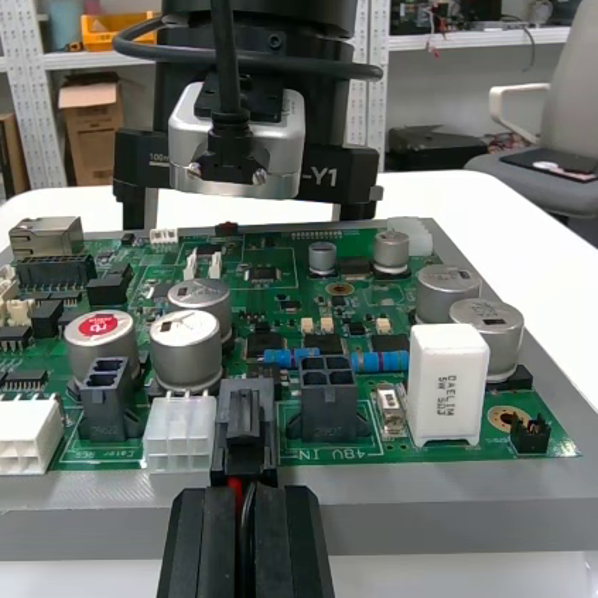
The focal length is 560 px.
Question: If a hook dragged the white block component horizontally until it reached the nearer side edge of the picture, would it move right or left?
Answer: right

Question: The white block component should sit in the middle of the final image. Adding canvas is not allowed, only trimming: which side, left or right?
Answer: left

